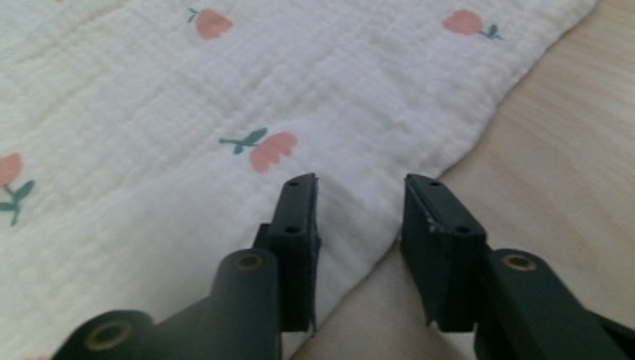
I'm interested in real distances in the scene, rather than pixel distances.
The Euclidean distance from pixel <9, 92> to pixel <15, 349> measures 106 mm.
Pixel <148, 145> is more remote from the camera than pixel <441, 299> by 64 mm.
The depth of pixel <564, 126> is 122 mm.
